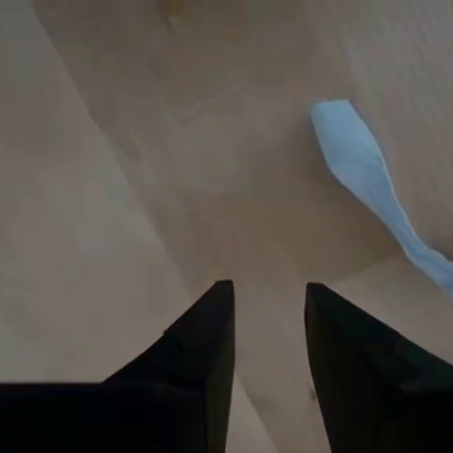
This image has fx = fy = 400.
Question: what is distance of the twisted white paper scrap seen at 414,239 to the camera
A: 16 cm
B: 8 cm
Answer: A

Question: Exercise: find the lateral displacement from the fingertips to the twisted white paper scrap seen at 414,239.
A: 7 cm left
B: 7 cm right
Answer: B

